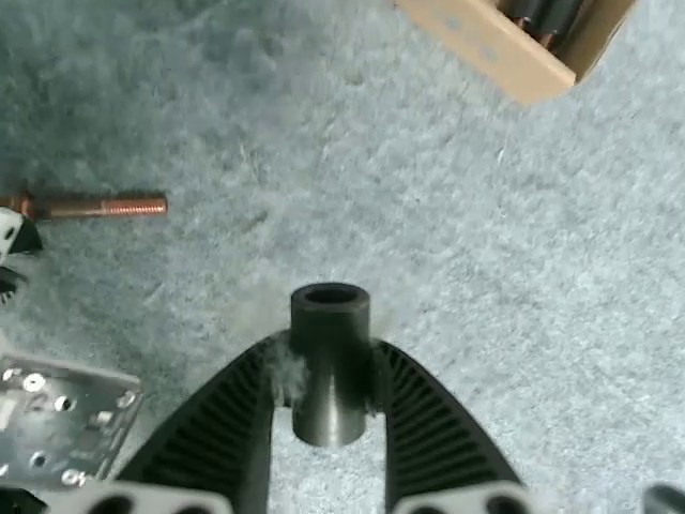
What's the additional depth of the point at x=155, y=24 compared with the black sleeve near x=330, y=322? Answer in m. Answer in JSON. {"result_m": 0.131}
Ranking the point at x=334, y=202 and the point at x=230, y=417 by distance from the camera, which comes out farther? Answer in JSON. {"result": "point at x=334, y=202"}
How far is the point at x=56, y=77 from where the picture was taken? Answer in m. Answer in JSON. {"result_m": 0.239}
Find out if the point at x=284, y=314 is farther than 0.1 m from the camera
Answer in JSON. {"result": true}
i need the depth for the point at x=571, y=281
Answer in m. Answer in JSON. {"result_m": 0.290}
